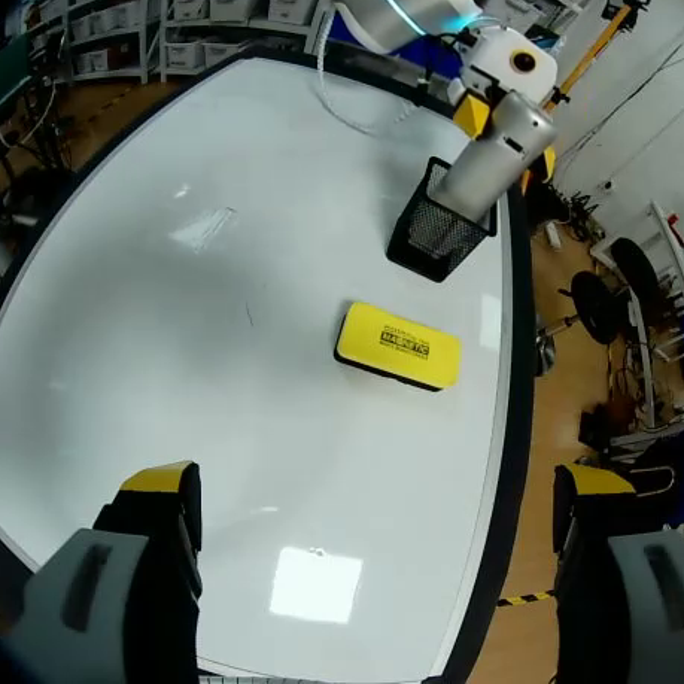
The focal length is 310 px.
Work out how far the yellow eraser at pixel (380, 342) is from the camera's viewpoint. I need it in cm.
The yellow eraser at pixel (380, 342) sits about 26.7 cm away.
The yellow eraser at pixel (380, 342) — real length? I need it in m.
My estimate is 0.110 m.
